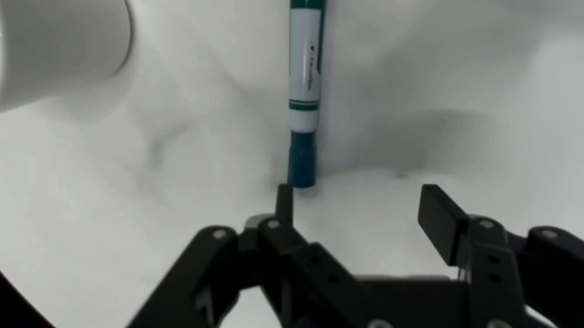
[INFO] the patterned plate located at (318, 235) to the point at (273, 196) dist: Not in this picture
[INFO] deeper object, the point at (99, 195) vs the point at (537, 206): The point at (99, 195)
[INFO] marker pixel: (305, 68)
[INFO] the point at (364, 284) depth from viewpoint: 0.093 m
